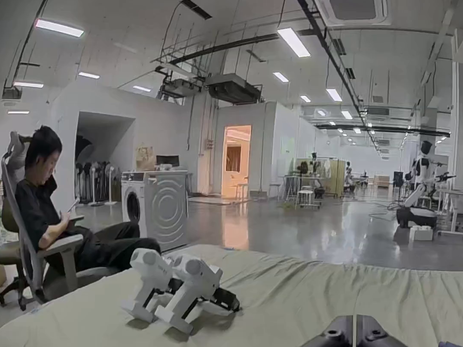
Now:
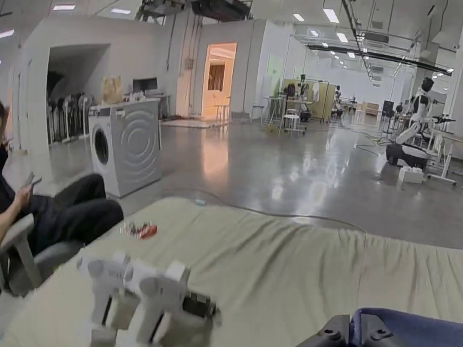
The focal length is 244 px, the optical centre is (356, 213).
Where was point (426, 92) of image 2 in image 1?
[425, 154]
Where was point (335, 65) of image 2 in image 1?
[344, 142]
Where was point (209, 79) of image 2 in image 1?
[227, 160]
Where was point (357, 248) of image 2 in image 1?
[358, 273]
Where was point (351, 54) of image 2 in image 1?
[357, 130]
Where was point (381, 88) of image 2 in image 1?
[390, 160]
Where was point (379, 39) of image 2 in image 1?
[381, 112]
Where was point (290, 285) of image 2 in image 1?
[300, 294]
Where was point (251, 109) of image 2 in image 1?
[268, 187]
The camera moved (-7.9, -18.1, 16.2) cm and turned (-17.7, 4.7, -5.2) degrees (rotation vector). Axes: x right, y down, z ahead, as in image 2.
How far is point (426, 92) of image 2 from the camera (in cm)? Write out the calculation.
Same point in image 1: (425, 154)
Lens distortion: too large to triangulate
Estimated depth ≈ 352.7 cm
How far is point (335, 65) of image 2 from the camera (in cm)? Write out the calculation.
Same point in image 1: (344, 142)
Lens distortion: too large to triangulate
Estimated depth ≈ 592.1 cm
